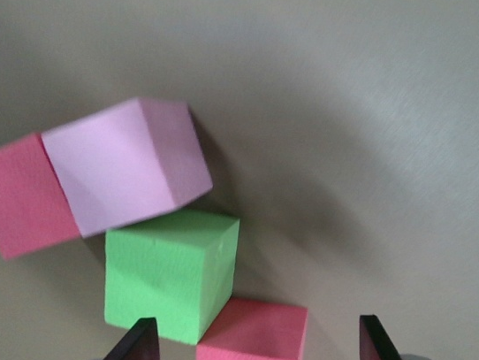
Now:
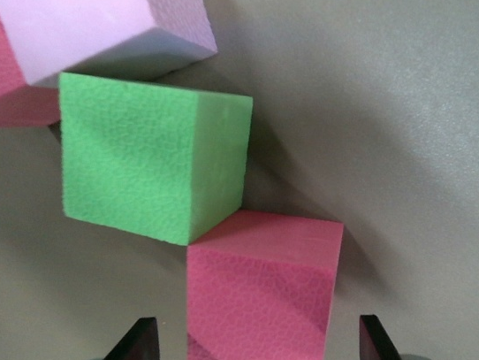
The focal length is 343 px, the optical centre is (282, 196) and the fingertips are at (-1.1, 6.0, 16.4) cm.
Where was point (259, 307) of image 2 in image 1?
out of view
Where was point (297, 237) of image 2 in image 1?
[273, 329]
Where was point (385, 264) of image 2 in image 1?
[341, 338]
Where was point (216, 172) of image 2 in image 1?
[215, 286]
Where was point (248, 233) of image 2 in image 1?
[237, 327]
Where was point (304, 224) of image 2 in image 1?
[277, 313]
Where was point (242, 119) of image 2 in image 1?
[231, 242]
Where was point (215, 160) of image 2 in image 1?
[214, 279]
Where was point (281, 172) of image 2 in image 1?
[259, 269]
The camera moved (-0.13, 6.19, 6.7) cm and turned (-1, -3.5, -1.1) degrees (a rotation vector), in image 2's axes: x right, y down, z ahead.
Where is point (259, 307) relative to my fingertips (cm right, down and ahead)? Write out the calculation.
Match in image 1: out of view, so can't triangulate
Depth ≈ 13.3 cm
Right of the camera = (x − centre x) × depth / focal length = (259 − 282) × 13.3 / 343 = -0.9 cm
Down from the camera = (y − centre y) × depth / focal length = (307 − 196) × 13.3 / 343 = 4.3 cm
From the fingertips = (right, down, depth) − fingertips = (-0.9, 4.3, 13.3) − (-1.1, 6.0, 16.4) = (0.2, -1.7, -3.1) cm
Would closing now pinch that exact spot? no
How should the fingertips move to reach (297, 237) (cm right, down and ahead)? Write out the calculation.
Match in image 1: (273, 329)
Lens distortion: small
Corrected for the turn = (273, 329) rotated by (1, 3.5, 1.1) degrees = (291, 322)
Disparity in y = 322 − 237 = 85 px
Pixels from centre = 322 − 196 = 126 px
Depth = (focal length × move down − pixels from centre × move ahead) / disparity = (343 × 6.19 − 126 × 6.7) / 85 = (2123.17 − 844.2) / 85 = 1278.97 / 85 = 15.0 cm
Right of the camera = (x − centre x) × depth / focal length = (297 − 282) × 15.0 / 343 = 0.7 cm
Down from the camera = (y − centre y) × depth / focal length = (237 − 196) × 15.0 / 343 = 1.8 cm
From the fingertips = (right, down, depth) − fingertips = (0.7, 1.8, 15.0) − (-1.1, 6.0, 16.4) = (1.8, -4.2, -1.4) cm
Would closing now pinch that exact spot? no
